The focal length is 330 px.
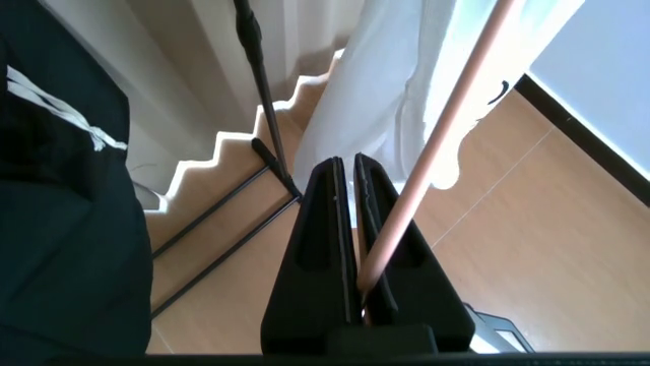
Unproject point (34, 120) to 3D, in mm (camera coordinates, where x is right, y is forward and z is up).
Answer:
(-282, 320, 60)

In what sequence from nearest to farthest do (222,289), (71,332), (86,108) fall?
(71,332) < (86,108) < (222,289)

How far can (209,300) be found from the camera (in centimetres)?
114.4

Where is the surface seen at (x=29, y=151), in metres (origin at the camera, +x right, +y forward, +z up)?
(-0.297, 0.331, 0.030)

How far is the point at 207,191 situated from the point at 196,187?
0.157 feet

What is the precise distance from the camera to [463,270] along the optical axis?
46.77 inches

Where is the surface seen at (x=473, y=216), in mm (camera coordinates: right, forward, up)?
(571, 1249, -128)

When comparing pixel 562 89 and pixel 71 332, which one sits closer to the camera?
pixel 71 332

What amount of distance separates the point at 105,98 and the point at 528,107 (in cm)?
150.9

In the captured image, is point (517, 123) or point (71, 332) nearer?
point (71, 332)

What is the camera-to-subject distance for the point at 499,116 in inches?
54.15

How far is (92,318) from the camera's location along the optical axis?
0.361 meters

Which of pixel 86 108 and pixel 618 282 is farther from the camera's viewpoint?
pixel 618 282

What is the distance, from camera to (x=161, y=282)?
3.792 ft

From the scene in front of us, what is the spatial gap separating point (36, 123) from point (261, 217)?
927 mm

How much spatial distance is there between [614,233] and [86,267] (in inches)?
63.78

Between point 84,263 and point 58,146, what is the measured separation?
133 millimetres

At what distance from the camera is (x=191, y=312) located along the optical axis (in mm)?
1133

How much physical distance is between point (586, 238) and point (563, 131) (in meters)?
0.439

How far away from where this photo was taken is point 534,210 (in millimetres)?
1258

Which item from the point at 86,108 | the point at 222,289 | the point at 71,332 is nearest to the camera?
the point at 71,332

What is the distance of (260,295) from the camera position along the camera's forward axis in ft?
3.772

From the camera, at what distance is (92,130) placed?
1.321 feet
